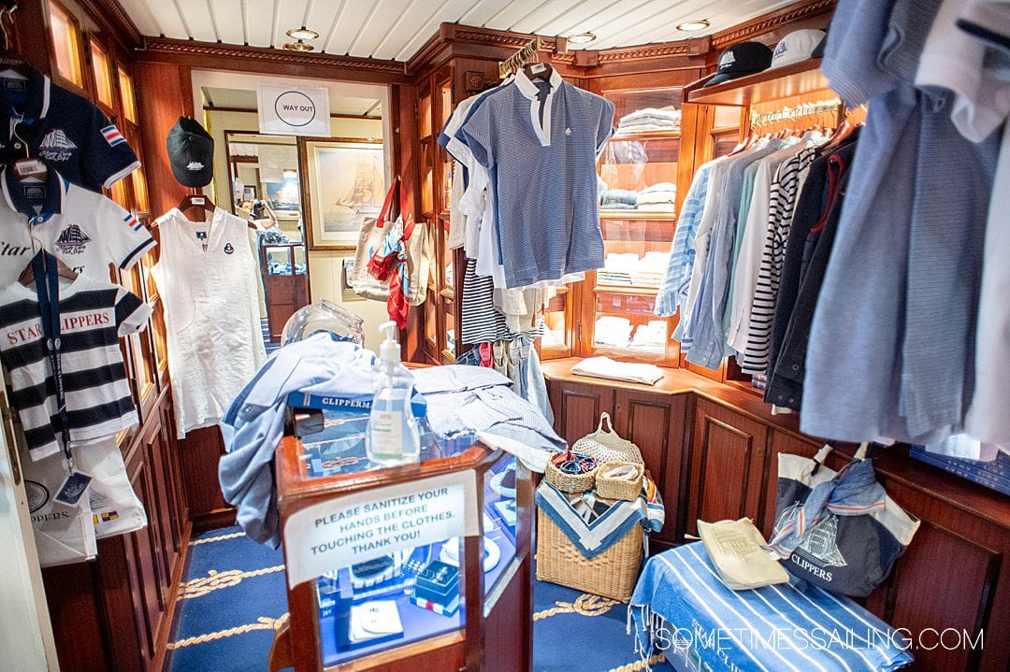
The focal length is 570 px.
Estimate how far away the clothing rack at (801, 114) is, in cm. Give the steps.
Edge pixels: (751, 120), (840, 105)
Actual size ≈ 37.6 cm
Size in the image = √((840 − 751)² + (120 − 105)²) = 90 px
Depth = focal length × actual size / size in the image = 570 × 37.6 / 90 = 238.1 cm
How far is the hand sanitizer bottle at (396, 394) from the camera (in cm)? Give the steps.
Edge pixels: (383, 323), (396, 466)
Actual size ≈ 29.5 cm
Size in the image = √((396 − 383)² + (466 − 323)²) = 144 px
Depth = focal length × actual size / size in the image = 570 × 29.5 / 144 = 116.8 cm
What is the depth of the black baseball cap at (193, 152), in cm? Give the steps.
Edge pixels: (190, 117), (190, 188)
Actual size ≈ 33.6 cm
Size in the image = 188 − 117 = 71 px
Depth = focal length × actual size / size in the image = 570 × 33.6 / 71 = 269.7 cm
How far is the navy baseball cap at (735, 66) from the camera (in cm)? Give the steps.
Edge pixels: (706, 81), (771, 63)
Actual size ≈ 26.1 cm
Size in the image = √((771 − 706)² + (81 − 63)²) = 67 px
Depth = focal length × actual size / size in the image = 570 × 26.1 / 67 = 222.0 cm
